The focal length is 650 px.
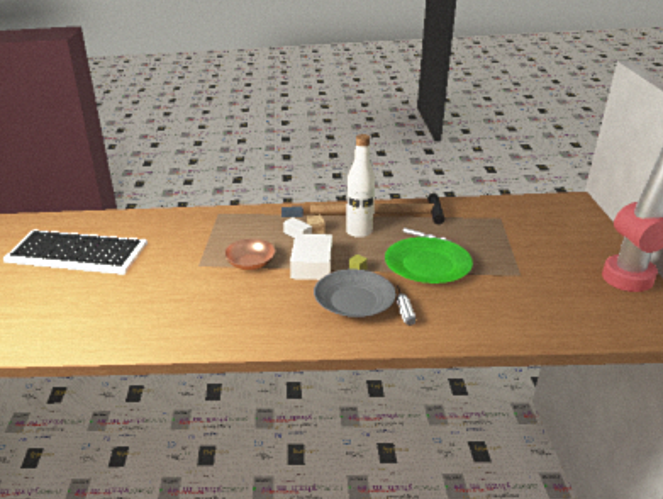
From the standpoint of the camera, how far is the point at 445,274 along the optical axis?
4.530 feet

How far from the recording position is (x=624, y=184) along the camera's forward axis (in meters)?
1.524

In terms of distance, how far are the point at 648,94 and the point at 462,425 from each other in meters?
1.056

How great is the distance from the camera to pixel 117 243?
1.452 metres

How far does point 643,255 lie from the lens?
131.6 cm

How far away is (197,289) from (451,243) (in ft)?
1.842

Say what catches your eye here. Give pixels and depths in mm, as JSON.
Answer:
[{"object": "plate", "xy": [428, 260], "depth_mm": 1424}, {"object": "bottle", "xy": [360, 190], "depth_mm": 1451}, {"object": "hammer", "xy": [389, 207], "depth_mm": 1588}, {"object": "keyboard", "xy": [77, 252], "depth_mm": 1421}]

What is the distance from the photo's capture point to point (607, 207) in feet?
5.254

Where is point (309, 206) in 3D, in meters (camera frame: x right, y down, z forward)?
(-0.059, -0.108, 1.641)

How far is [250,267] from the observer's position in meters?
1.359

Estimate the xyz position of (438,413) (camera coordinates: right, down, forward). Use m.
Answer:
(0.323, 0.507, 2.045)

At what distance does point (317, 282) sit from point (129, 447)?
38.21 inches

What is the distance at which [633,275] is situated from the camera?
132.8cm

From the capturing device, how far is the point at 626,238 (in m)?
1.323

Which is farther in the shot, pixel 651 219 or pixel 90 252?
pixel 90 252

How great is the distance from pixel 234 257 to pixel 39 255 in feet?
1.471
